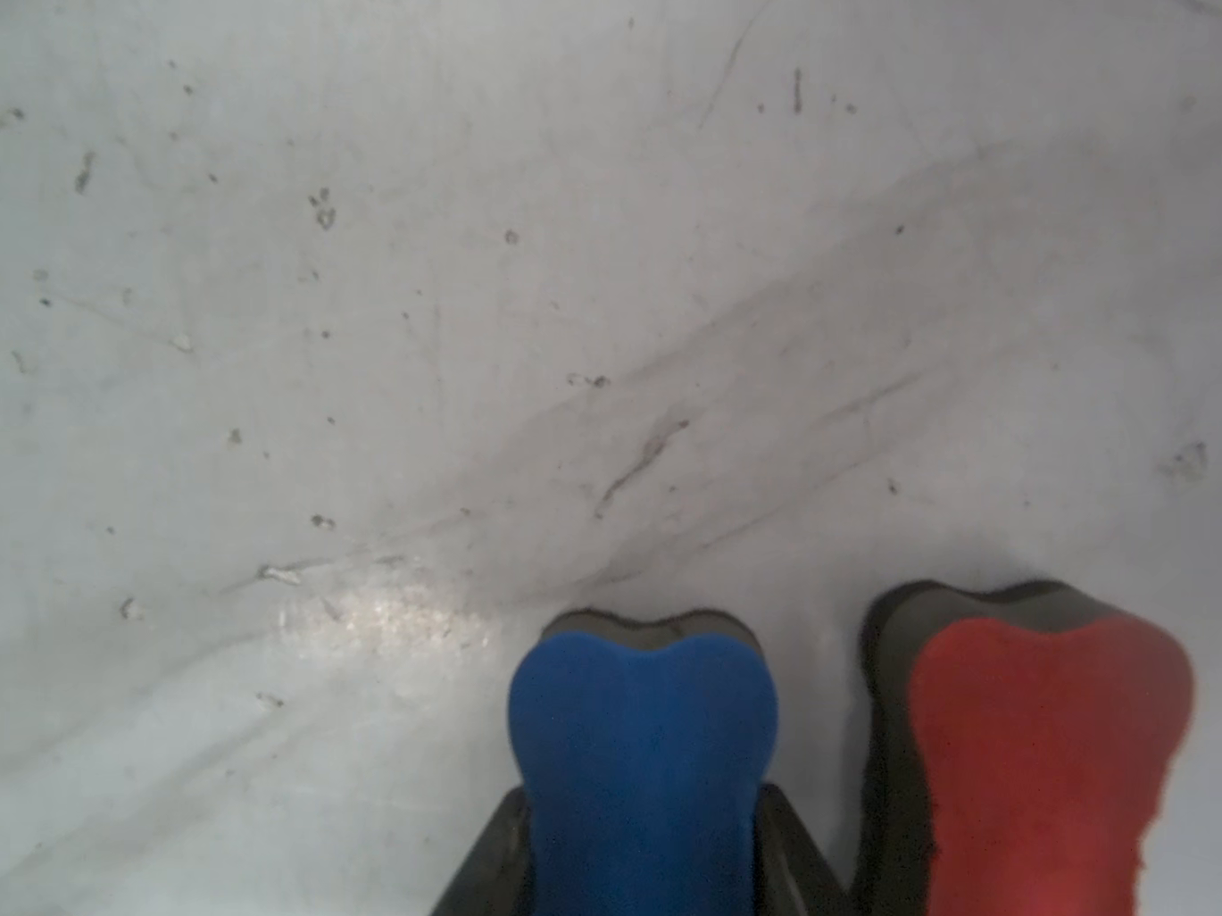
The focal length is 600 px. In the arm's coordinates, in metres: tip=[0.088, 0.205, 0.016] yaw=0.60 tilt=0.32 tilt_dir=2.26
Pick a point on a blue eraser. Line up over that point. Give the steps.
Blue eraser: at (644, 719)
Where the gripper would land: (647, 818)
Offset right in the picture ≈ 0.000 m
Offset up in the picture ≈ 0.024 m
Picture right, in the arm's axes = (cos(yaw), sin(yaw)) = (cos(0.60), sin(0.60)) = (0.825, 0.565)
Picture up, in the arm's axes = (-sin(yaw), cos(yaw)) = (-0.565, 0.825)
Move = offset right × picture right + offset up × picture up = 0.000 × (0.825, 0.565) + 0.024 × (-0.565, 0.825) = (-0.014, 0.020) m
New position = tip + move = (0.088, 0.205) + (-0.014, 0.020) = (0.074, 0.225) m
Distance to move = √((-0.014)² + 0.020²) = 0.024 m
Lined up to begin with (within 0.02 m)? 0.024 ≥ 0.02, so no
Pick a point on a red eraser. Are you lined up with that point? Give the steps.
Red eraser: at (1034, 774)
Where the gripper would land: (647, 818)
Offset right in the picture ≈ 0.051 m
Offset up in the picture ≈ 0.017 m
Picture right, in the arm's axes = (cos(yaw), sin(yaw)) = (cos(0.60), sin(0.60)) = (0.825, 0.565)
Picture up, in the arm's axes = (-sin(yaw), cos(yaw)) = (-0.565, 0.825)
Move = offset right × picture right + offset up × picture up = 0.051 × (0.825, 0.565) + 0.017 × (-0.565, 0.825) = (0.032, 0.043) m
New position = tip + move = (0.088, 0.205) + (0.032, 0.043) = (0.120, 0.248) m
Distance to move = √(0.032² + 0.043²) = 0.054 m
Lined up (within 0.02 m)? 0.054 ≥ 0.02, so no
